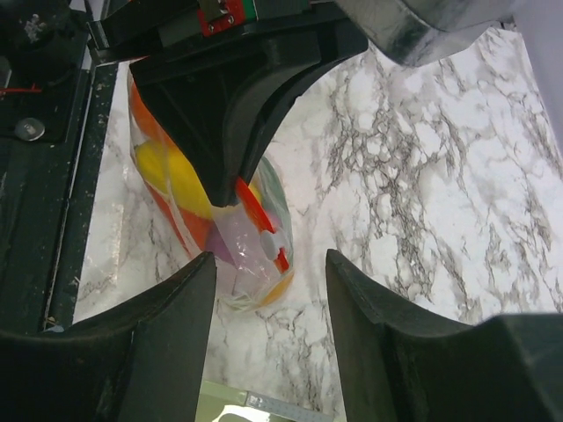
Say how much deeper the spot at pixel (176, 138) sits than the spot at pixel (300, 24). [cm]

approximately 7 cm

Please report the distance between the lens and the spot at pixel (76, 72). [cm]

approximately 43 cm

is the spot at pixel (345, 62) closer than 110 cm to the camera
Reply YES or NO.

YES

